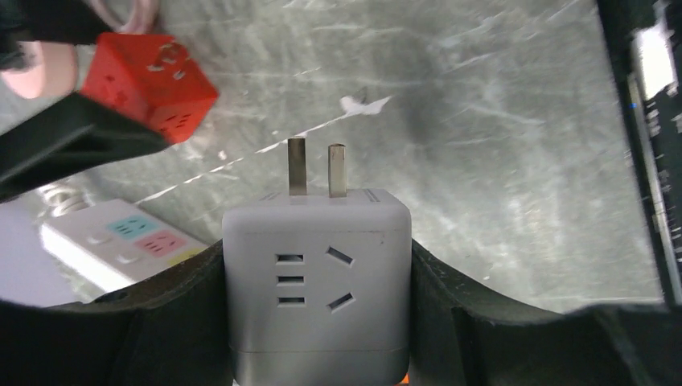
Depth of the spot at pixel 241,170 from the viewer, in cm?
Roughly 28.2 centimeters.

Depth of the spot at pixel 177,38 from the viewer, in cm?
Roughly 26.7 centimeters.

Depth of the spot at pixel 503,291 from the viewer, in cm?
Roughly 21.3 centimeters.

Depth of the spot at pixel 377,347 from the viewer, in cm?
Roughly 10.0 centimeters.

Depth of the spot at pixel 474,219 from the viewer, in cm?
Roughly 20.7 centimeters.

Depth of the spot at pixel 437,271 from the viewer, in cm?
Roughly 9.7 centimeters.

